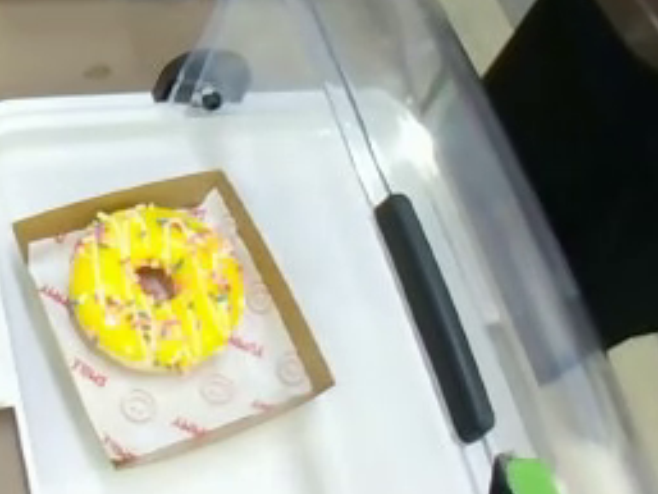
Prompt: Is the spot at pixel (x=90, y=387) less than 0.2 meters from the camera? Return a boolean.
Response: false

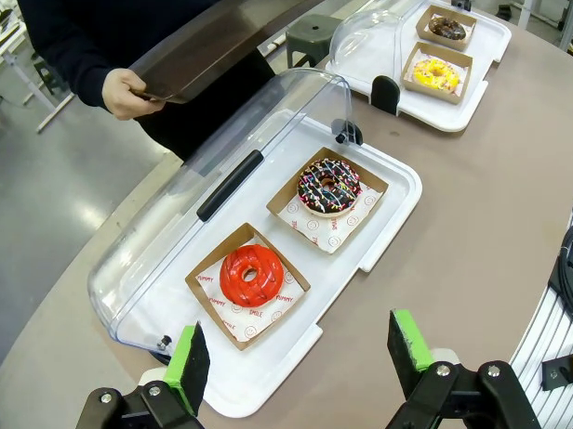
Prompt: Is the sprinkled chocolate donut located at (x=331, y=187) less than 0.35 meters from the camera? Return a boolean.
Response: false

